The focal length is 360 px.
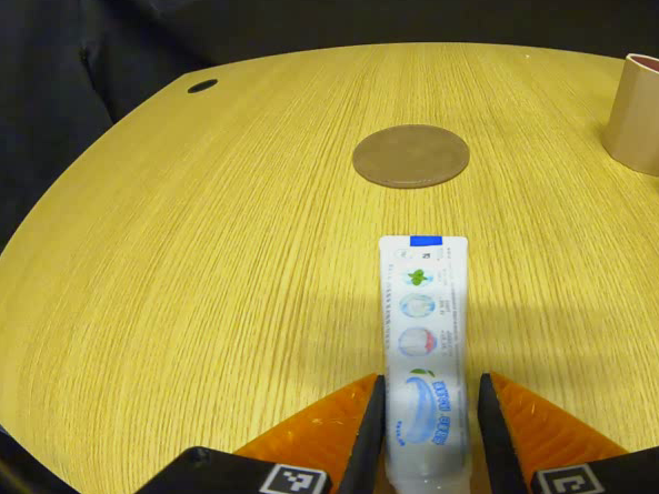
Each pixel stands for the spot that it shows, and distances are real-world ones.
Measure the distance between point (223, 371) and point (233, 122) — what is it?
29.9 centimetres

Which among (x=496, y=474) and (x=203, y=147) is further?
(x=203, y=147)

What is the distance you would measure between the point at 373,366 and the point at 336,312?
0.126 ft

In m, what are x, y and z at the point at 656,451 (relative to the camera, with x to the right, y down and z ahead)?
(0.076, 0.063, 0.046)

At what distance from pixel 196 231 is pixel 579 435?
0.838 feet

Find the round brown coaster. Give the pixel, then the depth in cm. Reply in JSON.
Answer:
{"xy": [410, 155], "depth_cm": 25.6}

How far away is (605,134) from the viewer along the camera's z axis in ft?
0.718

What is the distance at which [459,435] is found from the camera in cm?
10.8

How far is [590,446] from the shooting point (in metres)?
0.067

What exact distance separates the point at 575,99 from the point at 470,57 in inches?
7.42

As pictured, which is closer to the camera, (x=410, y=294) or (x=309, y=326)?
(x=410, y=294)

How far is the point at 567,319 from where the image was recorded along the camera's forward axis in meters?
0.143

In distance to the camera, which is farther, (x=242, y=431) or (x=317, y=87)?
(x=317, y=87)

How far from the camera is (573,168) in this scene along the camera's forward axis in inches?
8.51

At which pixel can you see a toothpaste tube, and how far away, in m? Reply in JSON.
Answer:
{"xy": [422, 354], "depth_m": 0.128}

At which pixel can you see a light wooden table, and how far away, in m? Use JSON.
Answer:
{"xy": [198, 276], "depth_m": 0.217}

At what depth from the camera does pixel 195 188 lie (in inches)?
11.33

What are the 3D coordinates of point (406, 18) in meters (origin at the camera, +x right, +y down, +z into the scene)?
(0.092, -0.423, 0.459)

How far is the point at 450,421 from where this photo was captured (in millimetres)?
112

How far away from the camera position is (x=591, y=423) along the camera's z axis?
4.15 inches
